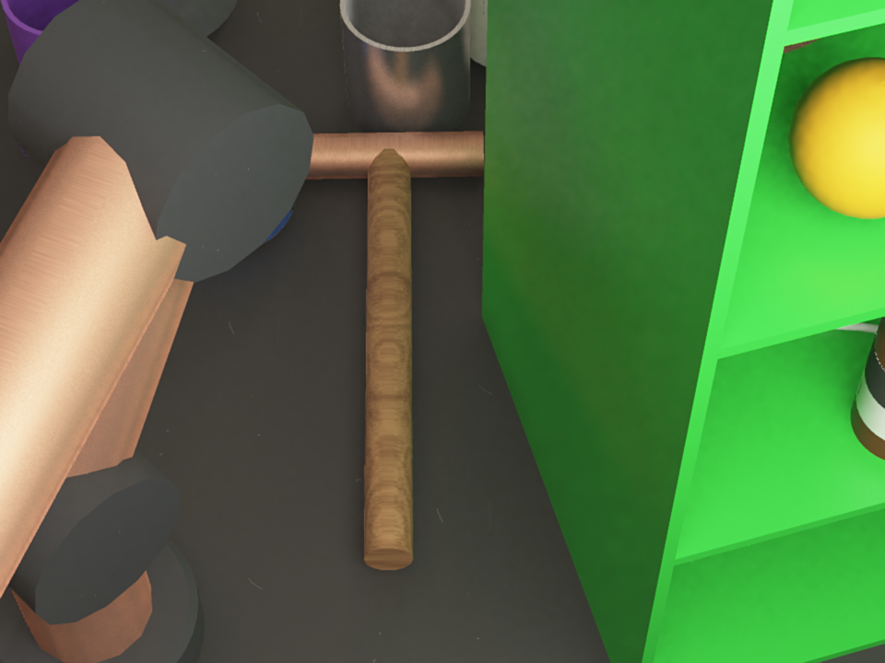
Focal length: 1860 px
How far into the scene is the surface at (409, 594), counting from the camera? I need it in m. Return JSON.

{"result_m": 0.946}

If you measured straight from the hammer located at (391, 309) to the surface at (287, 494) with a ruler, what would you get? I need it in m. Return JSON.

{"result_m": 0.117}

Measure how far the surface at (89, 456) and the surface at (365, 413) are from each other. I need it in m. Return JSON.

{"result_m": 0.249}

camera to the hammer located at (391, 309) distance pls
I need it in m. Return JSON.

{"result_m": 1.014}

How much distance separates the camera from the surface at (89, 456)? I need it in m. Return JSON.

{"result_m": 0.764}

